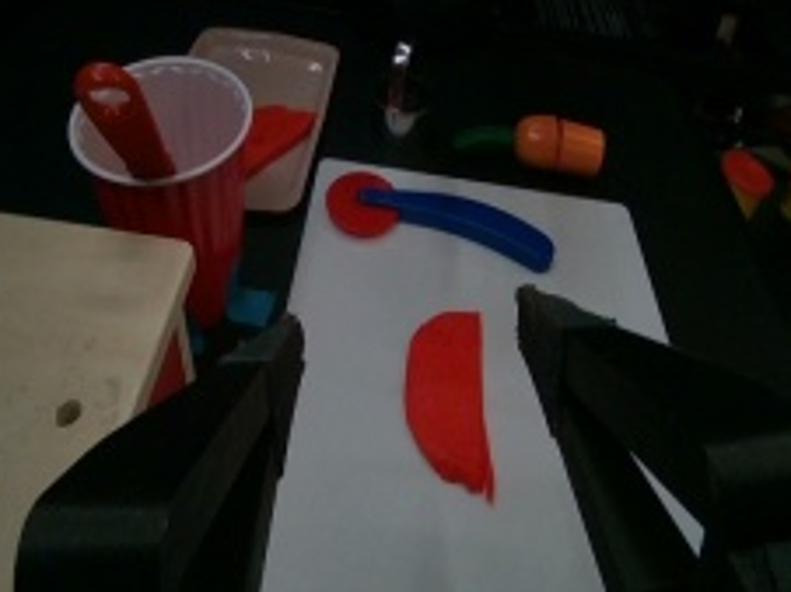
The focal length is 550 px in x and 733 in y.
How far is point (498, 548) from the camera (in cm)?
30.3
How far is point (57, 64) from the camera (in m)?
0.54
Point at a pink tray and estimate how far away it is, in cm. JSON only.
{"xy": [274, 68], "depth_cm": 56.5}
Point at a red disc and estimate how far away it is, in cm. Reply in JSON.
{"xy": [355, 218], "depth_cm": 43.5}
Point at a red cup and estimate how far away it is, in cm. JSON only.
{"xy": [201, 110], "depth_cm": 36.7}
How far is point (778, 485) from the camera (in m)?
0.07
